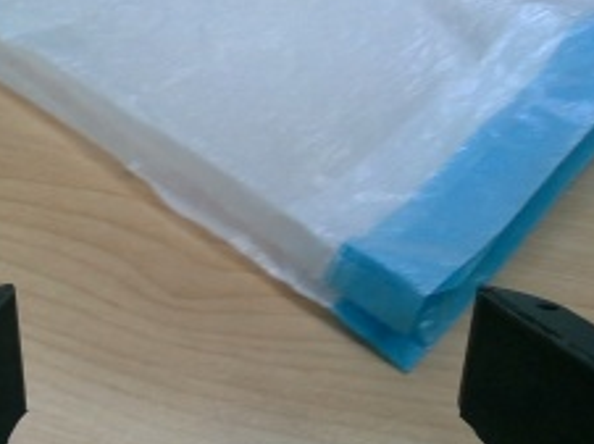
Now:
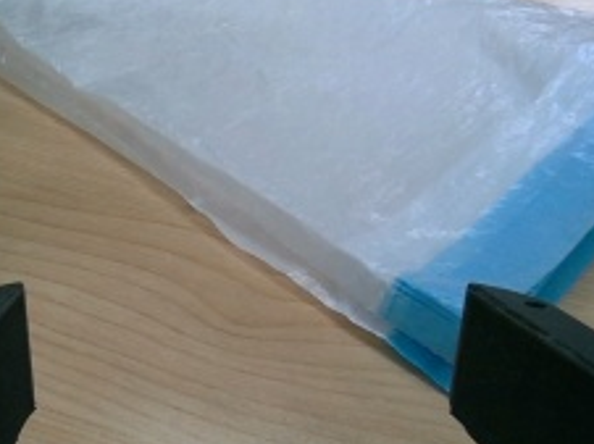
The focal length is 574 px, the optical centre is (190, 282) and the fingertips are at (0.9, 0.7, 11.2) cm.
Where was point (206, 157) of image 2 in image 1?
[144, 116]
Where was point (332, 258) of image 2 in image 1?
[276, 224]
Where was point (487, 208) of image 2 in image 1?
[433, 171]
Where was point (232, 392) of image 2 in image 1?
[172, 369]
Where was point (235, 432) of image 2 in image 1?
[175, 411]
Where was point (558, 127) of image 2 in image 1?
[502, 88]
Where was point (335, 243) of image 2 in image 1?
[279, 207]
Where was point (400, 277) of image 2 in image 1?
[346, 242]
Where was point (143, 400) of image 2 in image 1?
[76, 380]
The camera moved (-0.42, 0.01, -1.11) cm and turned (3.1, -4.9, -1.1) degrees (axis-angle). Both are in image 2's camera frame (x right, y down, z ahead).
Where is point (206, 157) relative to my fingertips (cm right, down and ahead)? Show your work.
In image 1: (144, 116)
Lens distortion: small
Corrected for the turn = (144, 116) rotated by (-3.1, 4.9, 1.1) degrees = (196, 149)
Disparity in x = 196 - 206 = -10 px
Pixels from centre = 196 - 190 = 6 px
Depth = (focal length * move right - pixels from centre * move ahead) / disparity = (574 * (-0.42) - 6 * (-1.11)) / (-10) = (-241.08 - (-6.66)) / (-10) = -234.42 / (-10) = 23.4 cm
Right of the camera = (x - centre x) * depth / focal length = (206 - 190) * 23.4 / 574 = 0.7 cm
Down from the camera = (y - centre y) * depth / focal length = (157 - 282) * 23.4 / 574 = -5.1 cm
Offset = (right, down, depth) - fingertips = (0.7, -5.1, 23.4) - (0.9, 0.7, 11.2) = (-0.2, -5.8, 12.2) cm
Would closing now pinch that exact spot? no
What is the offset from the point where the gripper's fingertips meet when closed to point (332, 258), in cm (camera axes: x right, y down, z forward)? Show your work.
In image 1: (276, 224)
Lens distortion: small
Corrected for the turn = (276, 224) rotated by (-3.1, 4.9, 1.1) degrees = (327, 257)
Disparity in x = 327 - 332 = -5 px, too small to triangulate
Estimated depth: about 18.6 cm
Right of the camera = (x - centre x) * depth / focal length = (332 - 190) * 18.6 / 574 = 4.6 cm
Down from the camera = (y - centre y) * depth / focal length = (258 - 282) * 18.6 / 574 = -0.8 cm
Offset = (right, down, depth) - fingertips = (4.6, -0.8, 18.6) - (0.9, 0.7, 11.2) = (3.7, -1.5, 7.4) cm
Would closing now pinch that exact spot? no
